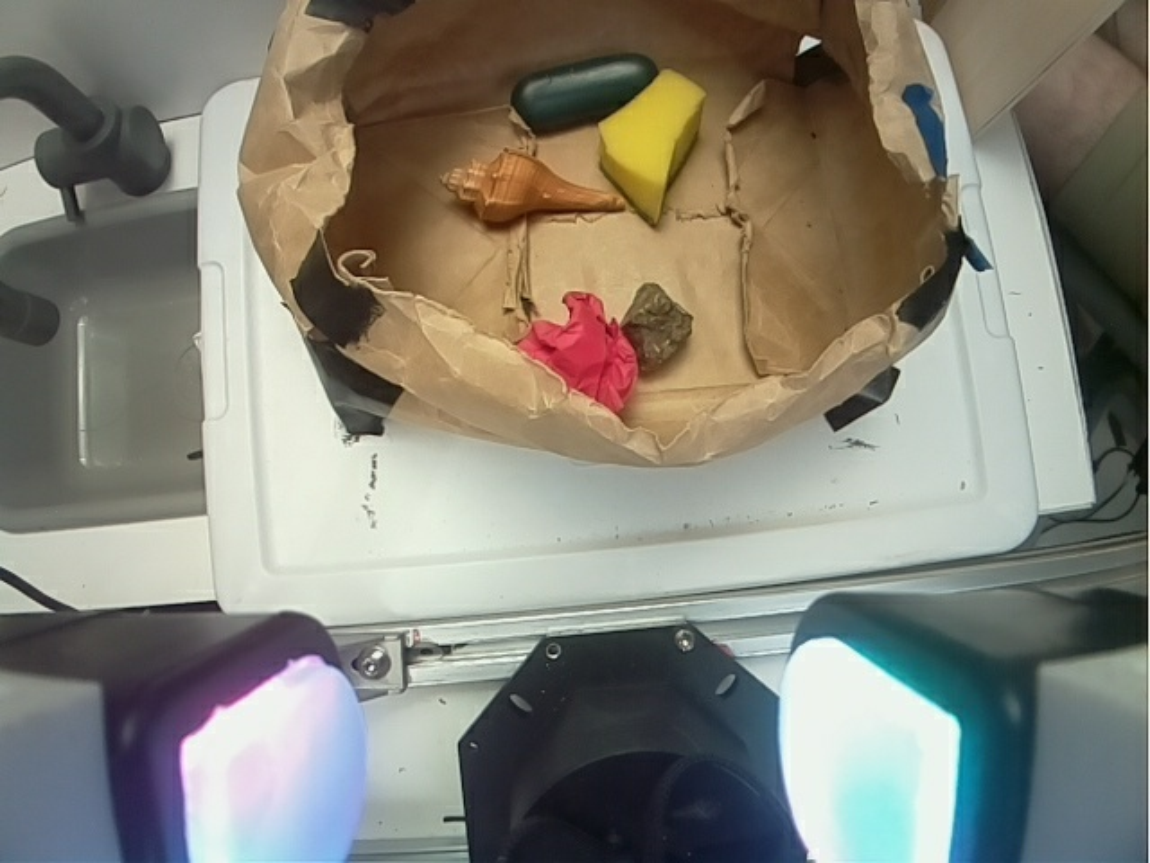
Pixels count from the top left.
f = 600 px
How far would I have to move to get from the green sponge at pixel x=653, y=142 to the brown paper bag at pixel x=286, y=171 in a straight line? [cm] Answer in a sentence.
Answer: The distance separating the green sponge at pixel x=653, y=142 and the brown paper bag at pixel x=286, y=171 is roughly 15.9 cm.
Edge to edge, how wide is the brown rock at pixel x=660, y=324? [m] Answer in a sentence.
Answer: The span of the brown rock at pixel x=660, y=324 from edge to edge is 0.030 m.
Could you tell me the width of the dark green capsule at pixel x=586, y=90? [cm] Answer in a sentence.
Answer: The width across the dark green capsule at pixel x=586, y=90 works out to 2.9 cm.
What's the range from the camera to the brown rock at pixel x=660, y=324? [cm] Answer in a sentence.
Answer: The distance between the lens and the brown rock at pixel x=660, y=324 is 26.2 cm.
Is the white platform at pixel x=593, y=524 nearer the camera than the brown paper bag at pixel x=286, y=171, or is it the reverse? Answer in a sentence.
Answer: Out of the white platform at pixel x=593, y=524 and the brown paper bag at pixel x=286, y=171, closest to the camera is the brown paper bag.
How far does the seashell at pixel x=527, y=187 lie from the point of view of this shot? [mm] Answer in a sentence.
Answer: The seashell at pixel x=527, y=187 is at a depth of 273 mm.
